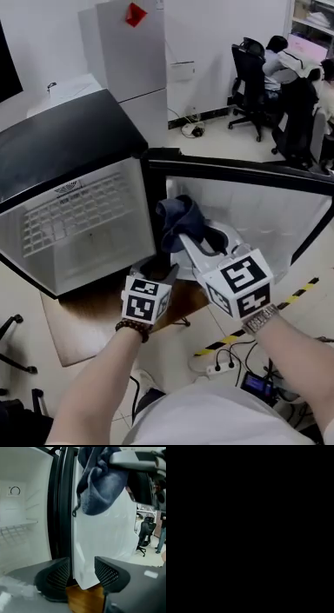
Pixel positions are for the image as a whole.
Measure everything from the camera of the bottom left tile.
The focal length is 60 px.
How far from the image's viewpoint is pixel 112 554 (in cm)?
25.7

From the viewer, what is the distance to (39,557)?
194 mm

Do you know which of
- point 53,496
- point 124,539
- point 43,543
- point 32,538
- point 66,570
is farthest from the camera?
point 124,539

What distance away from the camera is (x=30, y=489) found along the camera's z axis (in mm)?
149

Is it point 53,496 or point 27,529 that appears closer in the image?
point 53,496

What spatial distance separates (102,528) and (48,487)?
0.189 metres

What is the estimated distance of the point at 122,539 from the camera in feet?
0.884

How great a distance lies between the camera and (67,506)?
0.389 ft

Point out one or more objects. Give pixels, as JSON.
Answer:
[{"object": "cloth", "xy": [101, 482]}]

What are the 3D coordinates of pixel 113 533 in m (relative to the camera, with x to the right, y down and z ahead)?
(0.119, 0.014, 0.222)

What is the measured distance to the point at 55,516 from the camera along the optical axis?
11.9cm

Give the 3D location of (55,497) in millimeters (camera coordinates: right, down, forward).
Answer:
(-58, -68, 109)

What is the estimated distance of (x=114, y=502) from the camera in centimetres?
19.2

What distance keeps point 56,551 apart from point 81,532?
0.080 meters

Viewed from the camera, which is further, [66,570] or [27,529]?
[27,529]

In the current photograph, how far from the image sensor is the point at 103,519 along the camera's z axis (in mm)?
182

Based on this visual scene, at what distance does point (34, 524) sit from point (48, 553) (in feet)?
0.339

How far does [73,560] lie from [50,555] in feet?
0.229
